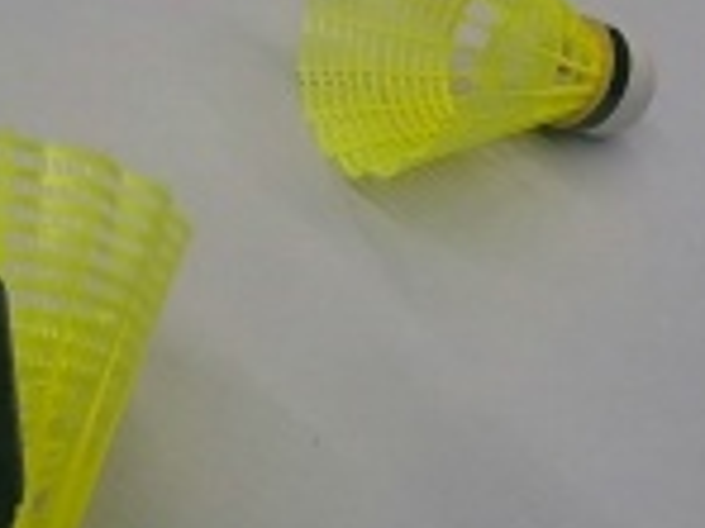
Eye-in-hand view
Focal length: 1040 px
Does the spot at pixel <416, 444> or the spot at pixel <78, 478> sit farther from the camera?
Answer: The spot at pixel <416, 444>
Estimate the distance from the camera to the spot at pixel <569, 202>.
Answer: 0.239 m
Give me the difference in range between the spot at pixel <678, 259> and the spot at pixel <92, 187>, the first being farther.
Answer: 0.107 m
Say the depth of the spot at pixel <173, 168>.
Answer: 0.212 m
Say the depth of the spot at pixel <626, 378>.
Answer: 0.208 m
